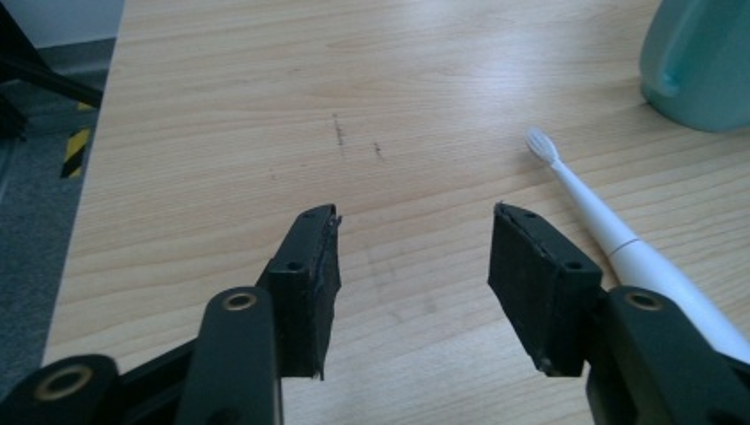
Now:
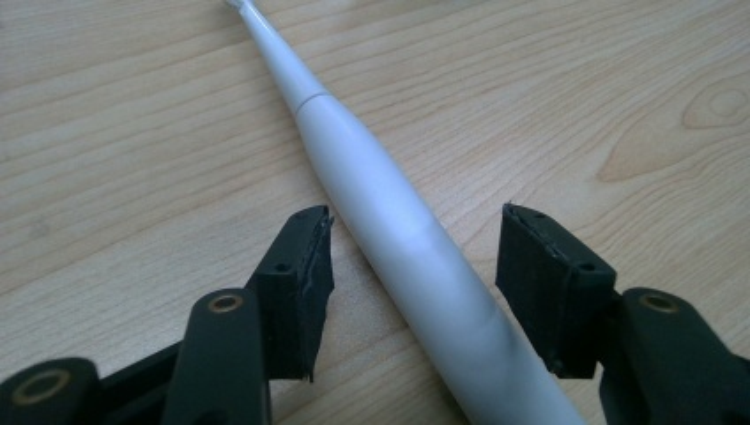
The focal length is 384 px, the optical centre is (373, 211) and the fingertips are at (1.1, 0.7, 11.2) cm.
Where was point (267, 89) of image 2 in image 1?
[570, 222]
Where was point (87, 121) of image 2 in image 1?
[446, 232]
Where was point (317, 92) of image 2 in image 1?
[631, 236]
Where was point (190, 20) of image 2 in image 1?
[501, 164]
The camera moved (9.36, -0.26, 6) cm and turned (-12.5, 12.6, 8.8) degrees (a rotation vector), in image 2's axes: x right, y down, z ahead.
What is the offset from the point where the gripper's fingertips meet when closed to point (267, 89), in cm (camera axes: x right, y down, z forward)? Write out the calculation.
In image 1: (570, 222)
Lens distortion: small
Corrected for the turn = (570, 222) rotated by (12.5, -12.6, -8.8) degrees = (469, 117)
Shift in x = 469 − 267 = 202 px
Pixels from centre = 469 − 373 = 96 px
Depth = (focal length × move right − pixels from centre × move ahead) ÷ shift = (384 × 9.36 − 96 × 6) ÷ 202 = (3594.24 − 576) ÷ 202 = 3018.24 ÷ 202 = 14.9 cm
Right of the camera = (x − centre x) × depth ÷ focal length = (267 − 373) × 14.9 ÷ 384 = -4.1 cm
Down from the camera = (y − centre y) × depth ÷ focal length = (89 − 211) × 14.9 ÷ 384 = -4.7 cm
Offset = (right, down, depth) − fingertips = (-4.1, -4.7, 14.9) − (1.1, 0.7, 11.2) = (-5.2, -5.4, 3.7) cm
Is that point where the fingertips would close? no
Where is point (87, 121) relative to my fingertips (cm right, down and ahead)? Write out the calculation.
In image 1: (446, 232)
Lens distortion: small
Corrected for the turn = (446, 232) rotated by (12.5, -12.6, -8.8) degrees = (357, 143)
Shift in x = 357 − 87 = 270 px
Pixels from centre = 357 − 373 = -16 px
Depth = (focal length × move right − pixels from centre × move ahead) ÷ shift = (384 × 9.36 − (-16) × 6) ÷ 270 = (3594.24 − (-96)) ÷ 270 = 3690.24 ÷ 270 = 13.7 cm
Right of the camera = (x − centre x) × depth ÷ focal length = (87 − 373) × 13.7 ÷ 384 = -10.2 cm
Down from the camera = (y − centre y) × depth ÷ focal length = (121 − 211) × 13.7 ÷ 384 = -3.2 cm
Offset = (right, down, depth) − fingertips = (-10.2, -3.2, 13.7) − (1.1, 0.7, 11.2) = (-11.3, -3.9, 2.5) cm
Is that point where the fingertips would close? no
